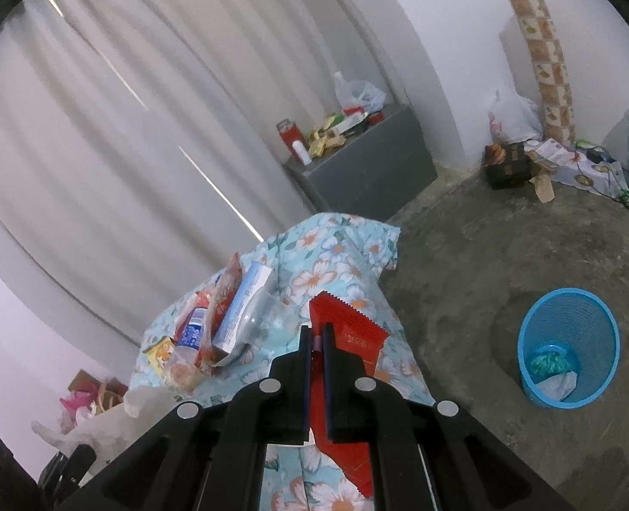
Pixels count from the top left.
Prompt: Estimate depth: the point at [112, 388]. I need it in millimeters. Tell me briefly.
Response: Roughly 1009 mm.

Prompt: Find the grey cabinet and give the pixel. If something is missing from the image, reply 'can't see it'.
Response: [369, 161]

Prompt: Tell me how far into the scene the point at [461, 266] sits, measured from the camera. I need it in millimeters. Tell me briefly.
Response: About 806 mm.

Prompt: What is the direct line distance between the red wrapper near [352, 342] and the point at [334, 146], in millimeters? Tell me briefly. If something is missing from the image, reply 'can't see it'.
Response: They're about 962 mm apart.

